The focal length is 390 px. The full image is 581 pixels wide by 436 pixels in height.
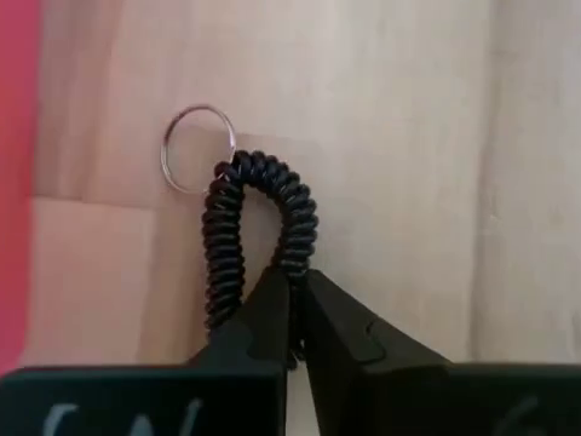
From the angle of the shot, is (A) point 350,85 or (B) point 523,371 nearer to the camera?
(B) point 523,371

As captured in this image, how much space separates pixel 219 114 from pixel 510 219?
0.084m

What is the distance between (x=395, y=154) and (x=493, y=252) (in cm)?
3.7

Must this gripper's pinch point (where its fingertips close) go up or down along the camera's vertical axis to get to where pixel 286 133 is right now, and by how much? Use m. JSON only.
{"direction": "up", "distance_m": 0.043}

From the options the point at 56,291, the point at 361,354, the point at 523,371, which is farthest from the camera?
the point at 56,291

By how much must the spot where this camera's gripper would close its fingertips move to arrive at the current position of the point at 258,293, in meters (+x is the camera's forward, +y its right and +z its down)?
(-0.022, -0.009, -0.003)

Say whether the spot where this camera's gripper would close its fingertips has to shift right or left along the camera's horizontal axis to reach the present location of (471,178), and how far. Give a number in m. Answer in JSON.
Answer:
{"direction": "right", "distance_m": 0.048}

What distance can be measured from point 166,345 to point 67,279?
31 mm

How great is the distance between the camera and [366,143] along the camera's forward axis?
0.109 m

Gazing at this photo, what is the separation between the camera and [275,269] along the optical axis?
0.098m

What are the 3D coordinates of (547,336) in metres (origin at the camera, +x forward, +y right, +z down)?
(0.109, 0.068, 0.032)

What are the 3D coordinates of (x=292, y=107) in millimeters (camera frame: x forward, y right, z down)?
(107, 0, -30)

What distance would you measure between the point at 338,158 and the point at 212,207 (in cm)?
3.7

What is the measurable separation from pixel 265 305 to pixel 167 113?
59 mm

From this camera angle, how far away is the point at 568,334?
11.0cm

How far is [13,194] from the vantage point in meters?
0.096

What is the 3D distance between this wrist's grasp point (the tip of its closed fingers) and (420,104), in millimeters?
62

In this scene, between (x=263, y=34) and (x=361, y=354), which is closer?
(x=361, y=354)

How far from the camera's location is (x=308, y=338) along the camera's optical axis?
0.090 meters

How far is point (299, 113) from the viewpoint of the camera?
107 millimetres

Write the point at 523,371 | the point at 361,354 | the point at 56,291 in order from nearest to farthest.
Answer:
the point at 523,371 → the point at 361,354 → the point at 56,291

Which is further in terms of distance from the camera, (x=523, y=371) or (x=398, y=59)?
(x=398, y=59)

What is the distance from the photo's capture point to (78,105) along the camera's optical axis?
10.0cm

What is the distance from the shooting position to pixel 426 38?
114 mm

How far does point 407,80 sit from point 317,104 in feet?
0.086

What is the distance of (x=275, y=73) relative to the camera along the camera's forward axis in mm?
109

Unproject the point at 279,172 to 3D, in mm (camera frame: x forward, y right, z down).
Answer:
(97, -3, -11)
